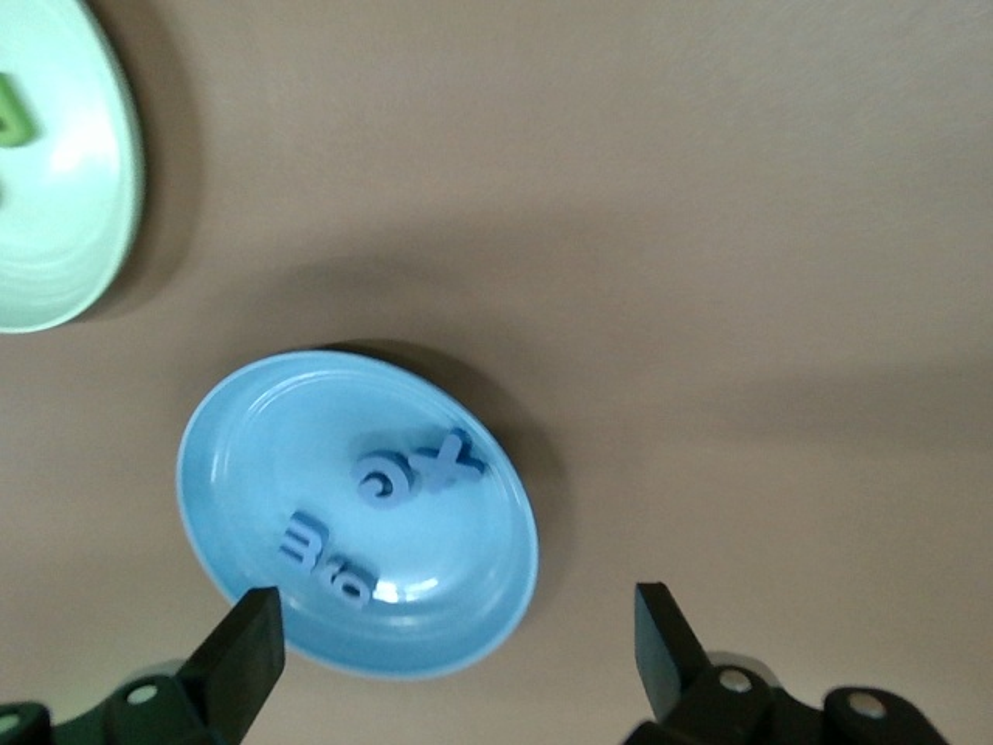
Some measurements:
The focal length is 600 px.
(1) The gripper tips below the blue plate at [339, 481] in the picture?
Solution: yes
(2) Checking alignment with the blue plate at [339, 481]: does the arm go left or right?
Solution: left
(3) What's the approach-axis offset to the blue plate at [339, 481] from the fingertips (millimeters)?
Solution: 145
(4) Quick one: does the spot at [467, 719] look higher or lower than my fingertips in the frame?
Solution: lower
